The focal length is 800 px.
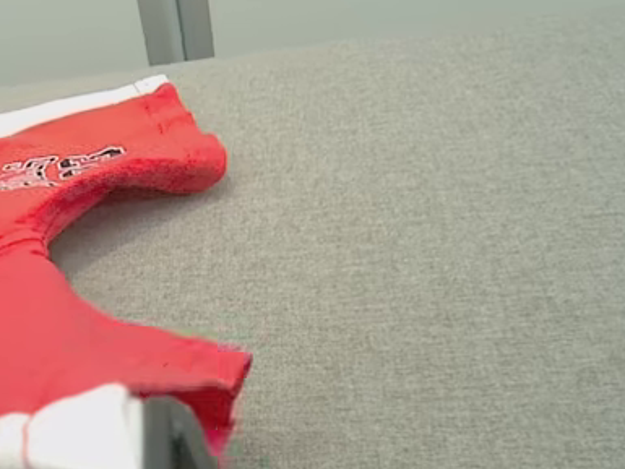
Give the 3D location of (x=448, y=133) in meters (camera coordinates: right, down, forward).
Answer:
(0.056, -0.041, 0.373)

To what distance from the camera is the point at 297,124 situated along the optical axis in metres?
0.392

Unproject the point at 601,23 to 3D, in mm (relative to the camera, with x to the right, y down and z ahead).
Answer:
(149, -109, 492)

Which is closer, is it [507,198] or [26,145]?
[507,198]

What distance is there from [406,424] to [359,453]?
1.7cm

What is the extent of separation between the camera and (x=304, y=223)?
12.45 inches

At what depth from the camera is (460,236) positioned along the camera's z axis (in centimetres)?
30.5

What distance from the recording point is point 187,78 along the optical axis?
0.462 metres

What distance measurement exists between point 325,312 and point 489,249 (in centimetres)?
6.4

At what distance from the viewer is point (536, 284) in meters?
0.282

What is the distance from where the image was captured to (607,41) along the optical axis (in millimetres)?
462

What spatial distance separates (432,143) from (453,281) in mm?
98

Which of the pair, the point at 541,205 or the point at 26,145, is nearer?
the point at 541,205

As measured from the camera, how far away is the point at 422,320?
0.878 feet

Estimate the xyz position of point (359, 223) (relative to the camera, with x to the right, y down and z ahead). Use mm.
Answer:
(17, -3, 315)

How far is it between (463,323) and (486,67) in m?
0.209

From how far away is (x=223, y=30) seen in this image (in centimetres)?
81.9

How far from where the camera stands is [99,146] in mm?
347

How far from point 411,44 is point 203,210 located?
20.5 cm
